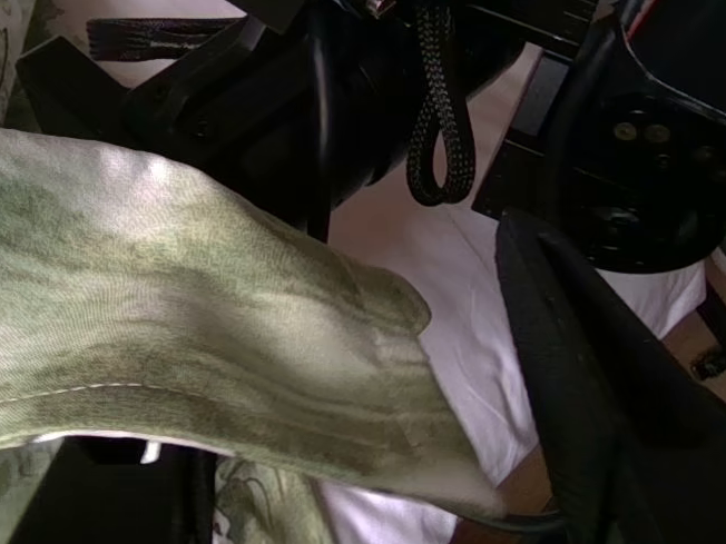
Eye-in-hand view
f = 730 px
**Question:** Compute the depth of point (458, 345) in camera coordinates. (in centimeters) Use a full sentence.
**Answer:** The depth of point (458, 345) is 43.9 cm.

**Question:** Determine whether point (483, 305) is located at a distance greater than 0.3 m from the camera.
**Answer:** Yes.

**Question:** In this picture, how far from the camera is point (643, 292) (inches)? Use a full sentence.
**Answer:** Point (643, 292) sits 21.4 in from the camera.

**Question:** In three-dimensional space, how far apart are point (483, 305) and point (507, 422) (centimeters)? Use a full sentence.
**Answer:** The distance of point (483, 305) from point (507, 422) is about 7.4 cm.

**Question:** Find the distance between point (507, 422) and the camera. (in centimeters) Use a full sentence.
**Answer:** Point (507, 422) has a depth from the camera of 45.4 cm.

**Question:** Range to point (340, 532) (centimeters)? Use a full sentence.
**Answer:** Point (340, 532) sits 38.1 cm from the camera.

